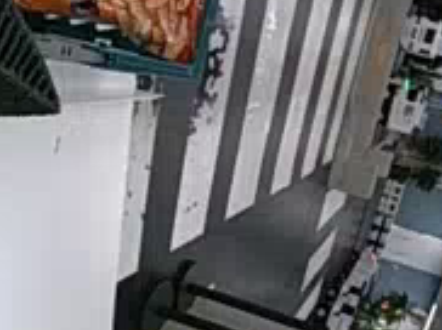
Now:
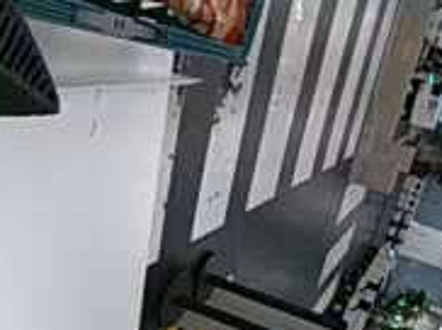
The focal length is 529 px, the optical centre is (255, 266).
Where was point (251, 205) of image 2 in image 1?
[230, 213]
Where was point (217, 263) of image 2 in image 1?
[197, 272]
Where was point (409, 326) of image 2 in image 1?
[392, 329]
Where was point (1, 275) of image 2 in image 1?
out of view
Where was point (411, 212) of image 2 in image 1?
[392, 216]
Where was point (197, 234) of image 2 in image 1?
[177, 243]
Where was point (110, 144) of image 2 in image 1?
[74, 160]
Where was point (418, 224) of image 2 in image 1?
[399, 227]
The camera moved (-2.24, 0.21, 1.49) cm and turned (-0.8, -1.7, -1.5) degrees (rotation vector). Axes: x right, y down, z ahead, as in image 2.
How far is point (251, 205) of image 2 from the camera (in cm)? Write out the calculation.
In image 1: (230, 213)
Lens distortion: small
With the camera's turn undone = (230, 213) rotated by (0.8, 1.7, 1.5) degrees = (247, 205)
Parallax in x = 247 - 251 = -4 px, too small to triangulate
Depth by eye: about 348.7 cm
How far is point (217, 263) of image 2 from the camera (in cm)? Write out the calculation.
In image 1: (197, 272)
Lens distortion: small
With the camera's turn undone = (197, 272) rotated by (0.8, 1.7, 1.5) degrees = (213, 263)
Parallax in x = 213 - 217 = -4 px, too small to triangulate
Depth by eye: about 327.7 cm
